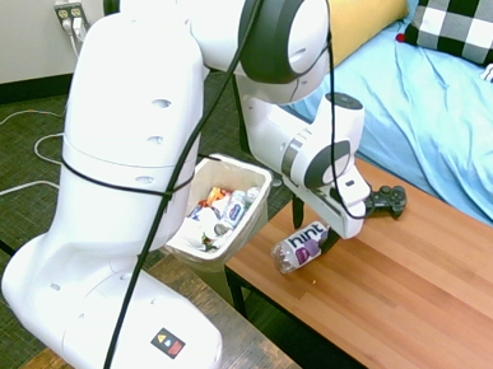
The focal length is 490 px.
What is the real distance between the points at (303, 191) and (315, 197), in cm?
3.4
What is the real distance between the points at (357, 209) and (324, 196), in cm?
7.6
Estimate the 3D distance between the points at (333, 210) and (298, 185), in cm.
10.2
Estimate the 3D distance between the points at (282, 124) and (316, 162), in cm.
9.2
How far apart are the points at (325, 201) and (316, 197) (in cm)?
2.4
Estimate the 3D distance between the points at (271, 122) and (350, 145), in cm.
13.7
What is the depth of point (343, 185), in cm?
89.3
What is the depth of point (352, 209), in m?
0.899
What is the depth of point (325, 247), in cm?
100.7
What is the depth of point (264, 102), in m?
0.755
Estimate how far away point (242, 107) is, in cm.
76.3
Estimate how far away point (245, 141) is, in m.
0.829
